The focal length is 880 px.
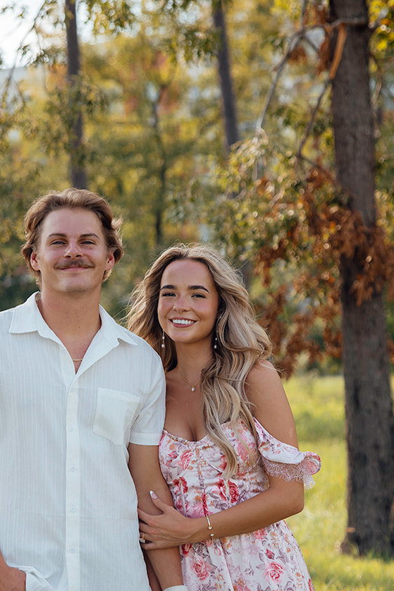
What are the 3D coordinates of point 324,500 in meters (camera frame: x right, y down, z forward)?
(1.57, 2.51, 10.61)

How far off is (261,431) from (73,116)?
5.55 m

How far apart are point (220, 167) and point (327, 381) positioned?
1769 centimetres

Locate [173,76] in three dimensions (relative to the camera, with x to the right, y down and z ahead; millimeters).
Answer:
(-574, -5059, 21057)

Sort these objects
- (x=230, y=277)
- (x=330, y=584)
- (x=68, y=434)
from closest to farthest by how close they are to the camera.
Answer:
(x=68, y=434) < (x=230, y=277) < (x=330, y=584)

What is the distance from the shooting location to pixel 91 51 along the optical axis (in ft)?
71.5

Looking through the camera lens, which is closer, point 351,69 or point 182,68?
point 351,69

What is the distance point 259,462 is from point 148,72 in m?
20.0

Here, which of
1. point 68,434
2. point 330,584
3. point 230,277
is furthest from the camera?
point 330,584

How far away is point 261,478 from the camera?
3.05 m

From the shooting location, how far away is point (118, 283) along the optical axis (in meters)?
20.6

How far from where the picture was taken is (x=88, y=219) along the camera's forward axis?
2.80 meters

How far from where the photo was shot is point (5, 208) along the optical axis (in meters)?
8.40

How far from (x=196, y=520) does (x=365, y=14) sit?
5.52m

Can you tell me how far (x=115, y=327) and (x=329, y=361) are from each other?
22981 millimetres

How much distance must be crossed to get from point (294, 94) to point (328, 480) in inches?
534

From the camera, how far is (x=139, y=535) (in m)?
2.81

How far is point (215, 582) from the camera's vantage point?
2.91 metres

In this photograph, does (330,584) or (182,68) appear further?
(182,68)

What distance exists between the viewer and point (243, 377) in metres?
3.07

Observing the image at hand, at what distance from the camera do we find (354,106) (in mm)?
7303

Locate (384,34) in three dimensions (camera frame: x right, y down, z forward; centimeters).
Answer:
(159, -219, 780)
